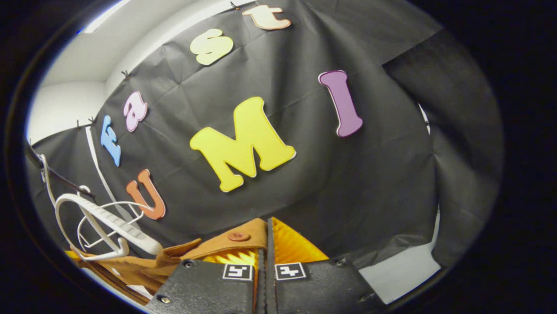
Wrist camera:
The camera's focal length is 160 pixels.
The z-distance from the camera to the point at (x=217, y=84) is 0.552 meters.
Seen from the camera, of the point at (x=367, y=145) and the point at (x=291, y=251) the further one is the point at (x=367, y=145).
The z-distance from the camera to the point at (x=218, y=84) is 0.551 meters.
